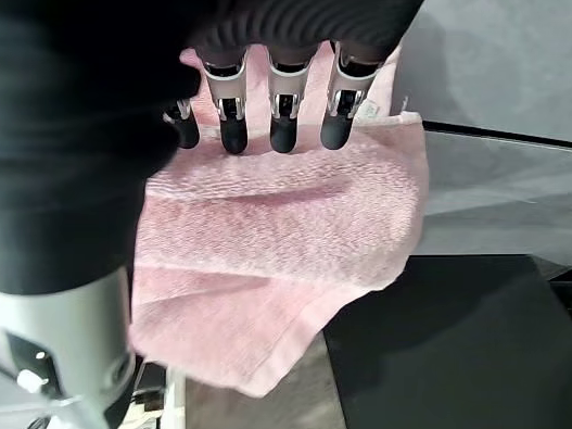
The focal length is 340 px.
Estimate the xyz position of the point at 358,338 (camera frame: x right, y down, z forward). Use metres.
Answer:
(0.074, 0.129, 0.371)

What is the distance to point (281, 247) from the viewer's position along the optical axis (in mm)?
186

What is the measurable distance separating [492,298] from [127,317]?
1.701 ft

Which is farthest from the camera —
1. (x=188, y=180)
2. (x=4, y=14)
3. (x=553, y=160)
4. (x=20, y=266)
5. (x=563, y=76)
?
(x=553, y=160)

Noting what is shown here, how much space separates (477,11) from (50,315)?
28.5cm

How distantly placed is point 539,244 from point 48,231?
0.668m

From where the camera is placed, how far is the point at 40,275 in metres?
0.062

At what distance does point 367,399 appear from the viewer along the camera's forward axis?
0.336 metres

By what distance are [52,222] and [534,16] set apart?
1.016ft

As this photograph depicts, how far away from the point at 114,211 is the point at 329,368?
12.58 inches

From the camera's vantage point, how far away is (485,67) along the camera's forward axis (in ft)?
0.913

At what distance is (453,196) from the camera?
41.9 cm

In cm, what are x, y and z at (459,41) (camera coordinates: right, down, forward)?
(11.9, -12.0, 25.6)

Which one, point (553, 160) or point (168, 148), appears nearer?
point (168, 148)

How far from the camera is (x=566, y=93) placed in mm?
314

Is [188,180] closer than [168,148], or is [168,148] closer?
[168,148]

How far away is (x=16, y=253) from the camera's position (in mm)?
59

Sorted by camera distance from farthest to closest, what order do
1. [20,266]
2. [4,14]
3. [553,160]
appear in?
[553,160] → [20,266] → [4,14]

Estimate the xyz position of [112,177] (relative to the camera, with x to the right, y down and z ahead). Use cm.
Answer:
(-3.2, -0.7, 6.1)

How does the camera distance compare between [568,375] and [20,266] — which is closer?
[20,266]

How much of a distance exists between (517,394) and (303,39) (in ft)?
1.565

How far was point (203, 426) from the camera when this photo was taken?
270 mm

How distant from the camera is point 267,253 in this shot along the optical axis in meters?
0.185
